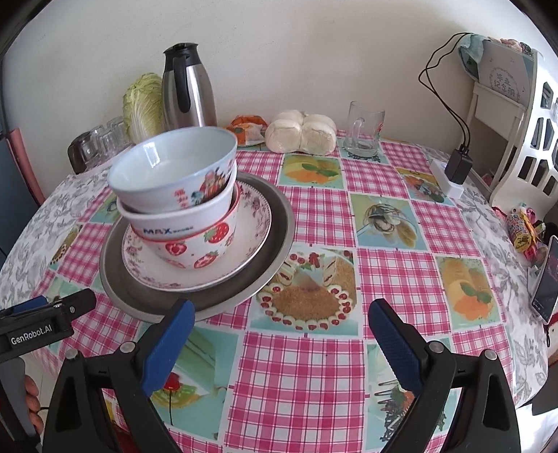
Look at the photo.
So how far is pixel (265, 90) from pixel (198, 149)?
[A] 75.5 centimeters
[B] 191.0 centimeters
[C] 47.4 centimeters
[D] 120.1 centimeters
Answer: [C]
What's the camera depth reading for pixel (376, 409)?
[A] 68.2 centimeters
[B] 31.1 centimeters
[C] 14.2 centimeters
Answer: [C]
What's the distance to pixel (209, 350) from the camera position?
[A] 77.1 centimeters
[B] 19.0 centimeters
[C] 38.2 centimeters
Answer: [B]
Less than 32 centimeters from the camera: is that where pixel (265, 90) is?
[A] Yes
[B] No
Answer: [B]
